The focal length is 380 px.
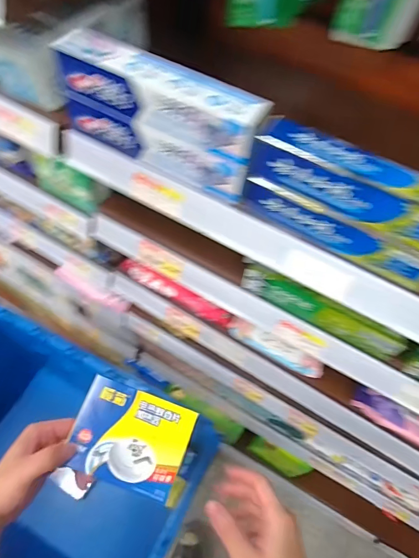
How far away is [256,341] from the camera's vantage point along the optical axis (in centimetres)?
64.6

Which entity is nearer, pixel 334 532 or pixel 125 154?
pixel 125 154

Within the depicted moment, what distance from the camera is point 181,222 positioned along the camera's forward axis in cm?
44.2

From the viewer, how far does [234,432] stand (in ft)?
4.012

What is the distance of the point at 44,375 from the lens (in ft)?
3.555

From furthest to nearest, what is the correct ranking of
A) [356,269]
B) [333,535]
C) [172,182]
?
1. [333,535]
2. [172,182]
3. [356,269]

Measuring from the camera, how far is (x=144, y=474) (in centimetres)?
42.1

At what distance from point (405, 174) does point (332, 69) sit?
1.041 feet

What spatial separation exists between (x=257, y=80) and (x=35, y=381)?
3.140 ft

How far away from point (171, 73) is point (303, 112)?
1.034 feet

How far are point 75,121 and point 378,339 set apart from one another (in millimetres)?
431

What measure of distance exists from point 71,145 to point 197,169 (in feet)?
0.574

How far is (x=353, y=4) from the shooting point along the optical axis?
0.305 meters

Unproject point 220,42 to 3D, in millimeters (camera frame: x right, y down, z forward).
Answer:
(16, -359, 577)

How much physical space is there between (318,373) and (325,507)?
1.026 m

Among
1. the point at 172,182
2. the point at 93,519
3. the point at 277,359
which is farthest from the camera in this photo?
the point at 93,519

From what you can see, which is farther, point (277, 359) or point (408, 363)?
point (277, 359)

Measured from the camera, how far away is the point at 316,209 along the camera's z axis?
0.345 meters

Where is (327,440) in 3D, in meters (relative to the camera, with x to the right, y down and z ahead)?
(0.307, 0.422, 0.991)

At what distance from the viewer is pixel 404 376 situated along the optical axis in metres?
0.475

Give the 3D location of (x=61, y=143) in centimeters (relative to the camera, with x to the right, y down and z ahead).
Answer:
(-17.7, -16.3, 45.5)

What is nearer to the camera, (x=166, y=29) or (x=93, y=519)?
(x=166, y=29)

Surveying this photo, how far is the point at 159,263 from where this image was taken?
567 millimetres
